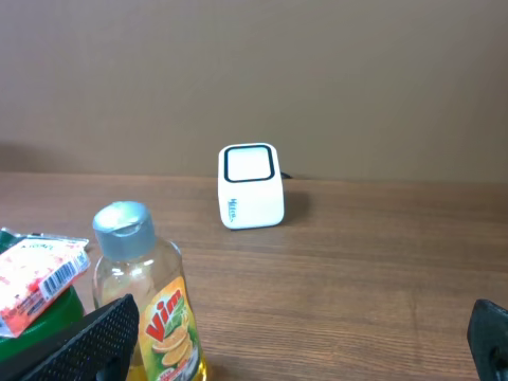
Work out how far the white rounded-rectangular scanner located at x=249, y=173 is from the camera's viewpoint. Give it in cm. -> 49.9 cm.
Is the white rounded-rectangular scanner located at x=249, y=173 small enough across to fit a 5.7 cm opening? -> No.
